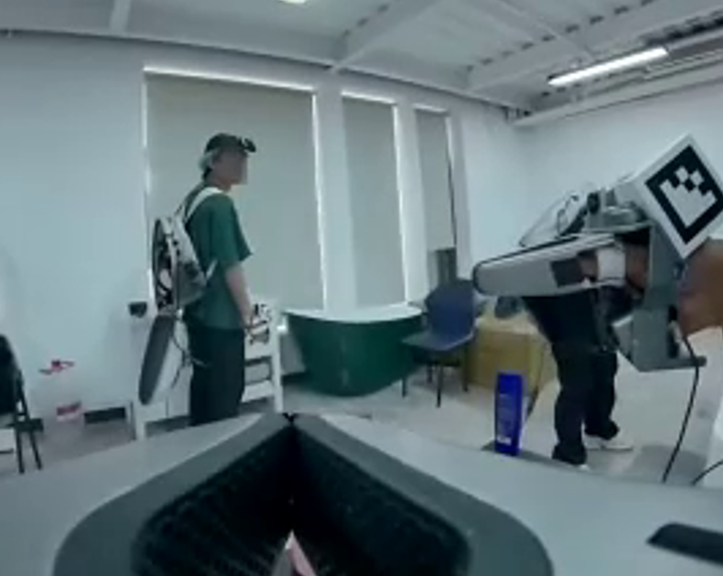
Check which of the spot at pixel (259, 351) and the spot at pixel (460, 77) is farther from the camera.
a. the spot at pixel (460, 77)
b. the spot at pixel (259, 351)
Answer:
a.
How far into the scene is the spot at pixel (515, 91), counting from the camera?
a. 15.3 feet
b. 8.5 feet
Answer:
a.
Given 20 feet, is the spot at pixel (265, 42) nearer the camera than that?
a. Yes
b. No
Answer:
a.
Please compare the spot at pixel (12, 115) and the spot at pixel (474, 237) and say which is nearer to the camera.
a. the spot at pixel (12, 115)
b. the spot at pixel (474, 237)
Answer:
a.
